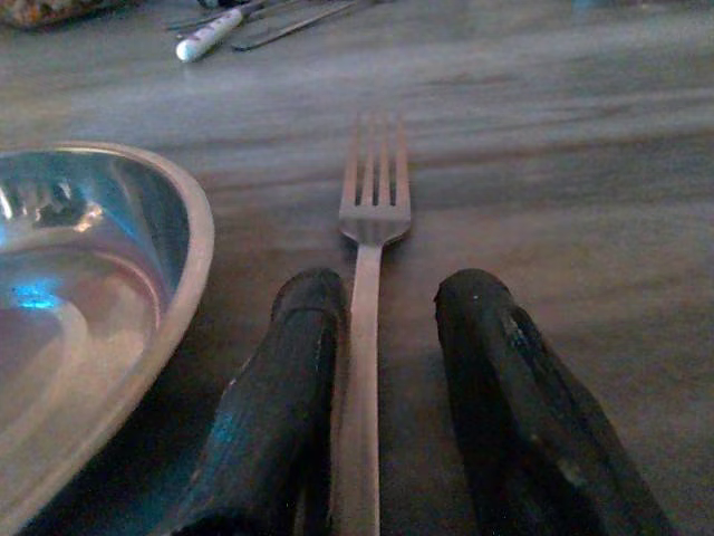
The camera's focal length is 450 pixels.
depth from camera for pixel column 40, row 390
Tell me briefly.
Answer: From where the picture was taken, pixel column 40, row 390 is about 10.9 centimeters away.
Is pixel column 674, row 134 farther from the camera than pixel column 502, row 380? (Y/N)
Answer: Y
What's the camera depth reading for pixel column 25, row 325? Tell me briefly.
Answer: Seen from the camera, pixel column 25, row 325 lies at a depth of 12.4 centimeters.
